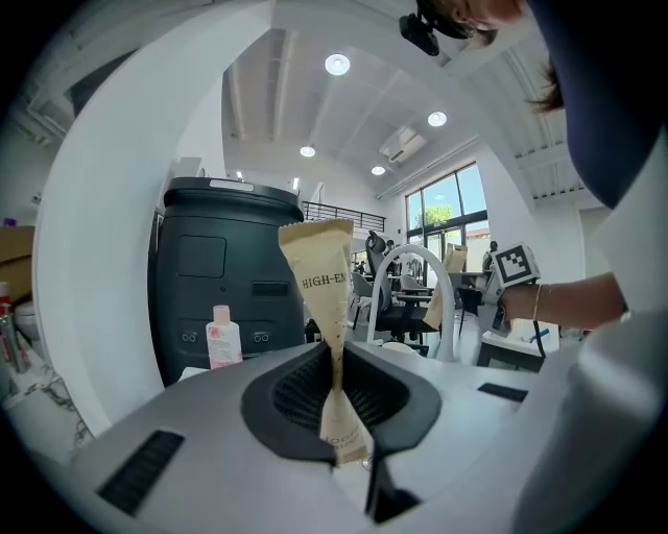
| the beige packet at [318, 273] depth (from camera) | 100 mm |
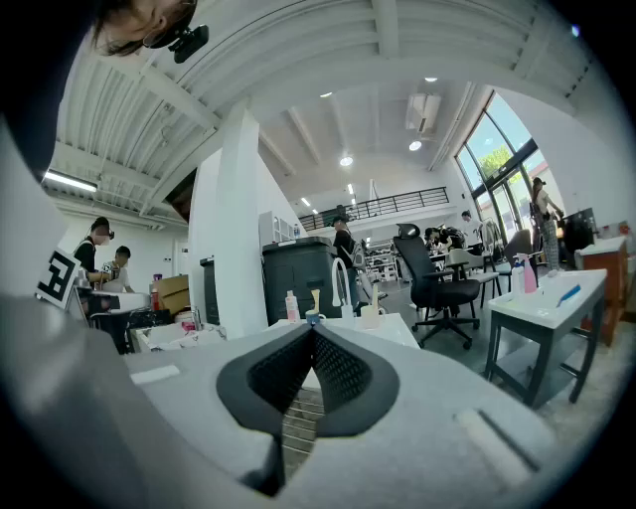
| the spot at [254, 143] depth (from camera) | 1131 mm |
